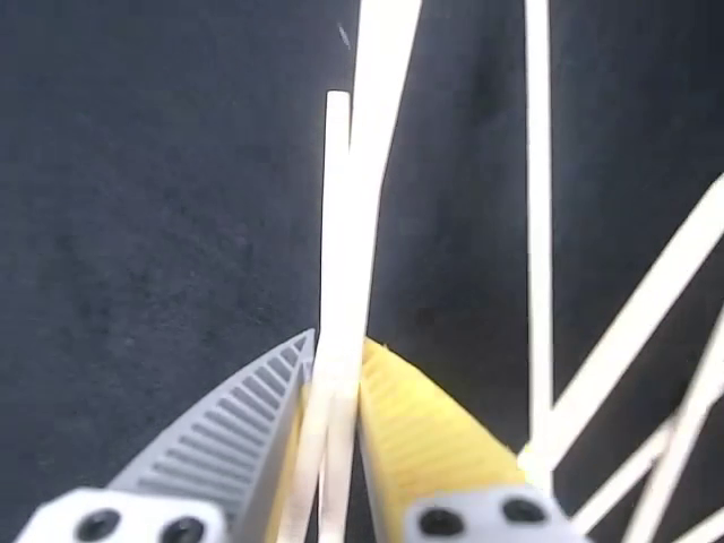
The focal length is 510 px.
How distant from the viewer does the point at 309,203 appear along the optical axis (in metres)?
0.158

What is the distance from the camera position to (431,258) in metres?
0.160

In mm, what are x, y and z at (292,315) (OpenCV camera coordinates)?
(-18, 16, 165)

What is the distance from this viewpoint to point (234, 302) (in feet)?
0.540

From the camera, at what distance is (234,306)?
0.165 metres

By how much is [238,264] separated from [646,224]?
12.6 centimetres

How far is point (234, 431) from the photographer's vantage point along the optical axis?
95 millimetres

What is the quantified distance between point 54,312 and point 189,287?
0.147ft

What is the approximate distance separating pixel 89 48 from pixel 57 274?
2.74 inches

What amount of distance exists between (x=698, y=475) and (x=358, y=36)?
178mm

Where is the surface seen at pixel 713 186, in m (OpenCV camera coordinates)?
(0.108, -0.024, 0.153)

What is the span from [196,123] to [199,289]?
51 millimetres

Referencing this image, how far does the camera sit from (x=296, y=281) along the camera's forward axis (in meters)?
0.163

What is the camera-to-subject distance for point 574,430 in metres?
0.169

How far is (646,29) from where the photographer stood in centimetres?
14.5

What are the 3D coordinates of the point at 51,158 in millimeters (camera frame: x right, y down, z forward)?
(-90, -32, 157)

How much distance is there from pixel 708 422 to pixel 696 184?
7.8 centimetres

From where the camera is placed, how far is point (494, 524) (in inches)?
2.83
